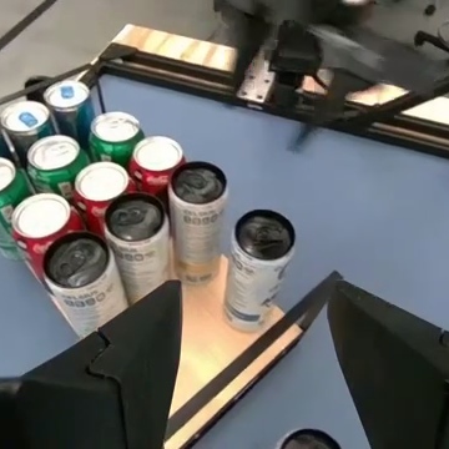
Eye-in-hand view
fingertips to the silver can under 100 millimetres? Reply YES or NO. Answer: NO
